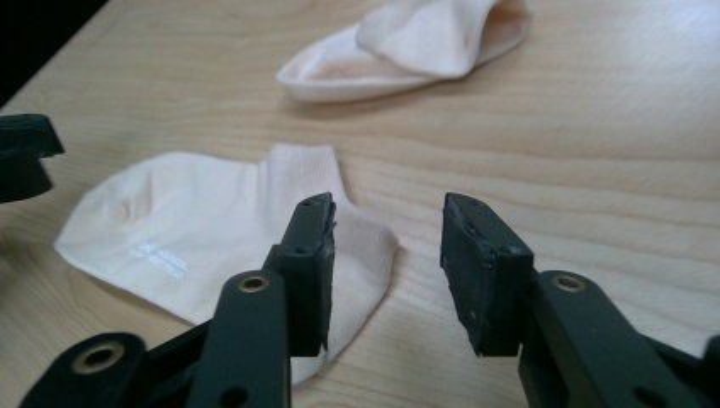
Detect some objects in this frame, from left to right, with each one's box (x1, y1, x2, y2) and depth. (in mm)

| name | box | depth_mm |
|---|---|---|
| white sock | [54, 144, 397, 382] | 181 |
| white sock | [277, 0, 532, 102] | 172 |

